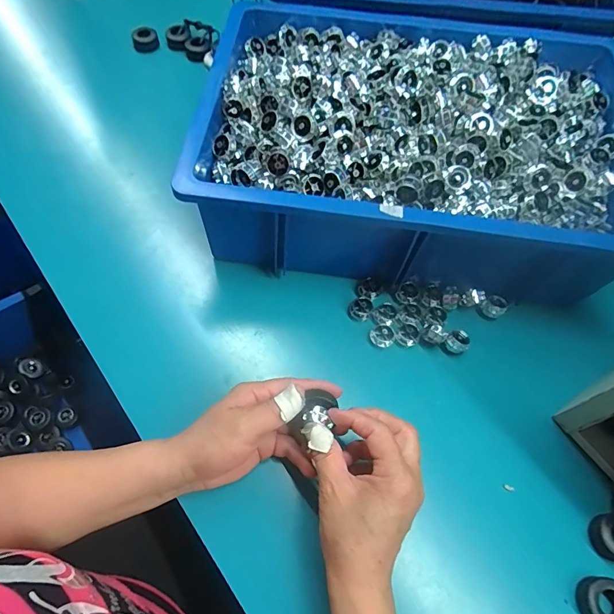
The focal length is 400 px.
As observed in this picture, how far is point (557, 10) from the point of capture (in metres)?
0.592

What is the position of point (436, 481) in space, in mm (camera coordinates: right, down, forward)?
(119, 164, 357)

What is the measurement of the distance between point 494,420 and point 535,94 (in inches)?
14.47

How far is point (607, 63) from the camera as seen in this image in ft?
1.853

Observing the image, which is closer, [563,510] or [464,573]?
[464,573]

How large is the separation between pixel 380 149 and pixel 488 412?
28.1cm

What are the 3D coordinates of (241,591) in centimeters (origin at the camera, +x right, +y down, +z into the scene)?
(-5.6, 24.4, 30.4)

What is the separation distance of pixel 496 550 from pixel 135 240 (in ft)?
1.601

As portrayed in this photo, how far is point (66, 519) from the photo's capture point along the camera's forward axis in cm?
27.2

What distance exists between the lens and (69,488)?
0.272 meters

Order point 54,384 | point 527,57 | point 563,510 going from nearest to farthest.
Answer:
point 563,510, point 527,57, point 54,384

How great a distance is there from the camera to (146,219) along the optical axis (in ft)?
1.641

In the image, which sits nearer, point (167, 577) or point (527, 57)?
point (167, 577)

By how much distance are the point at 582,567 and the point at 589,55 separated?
1.909ft

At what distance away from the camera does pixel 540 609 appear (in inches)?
12.15

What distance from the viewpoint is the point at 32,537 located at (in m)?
0.267

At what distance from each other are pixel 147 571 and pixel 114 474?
30.0cm

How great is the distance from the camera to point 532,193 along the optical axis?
0.437 metres

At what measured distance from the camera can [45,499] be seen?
0.264 metres

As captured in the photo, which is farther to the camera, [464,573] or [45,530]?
[464,573]

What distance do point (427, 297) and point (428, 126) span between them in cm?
17.2

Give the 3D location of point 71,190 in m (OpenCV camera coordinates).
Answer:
(-0.301, -0.142, 0.522)

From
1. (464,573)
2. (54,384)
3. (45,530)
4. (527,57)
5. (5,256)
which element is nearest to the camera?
(45,530)
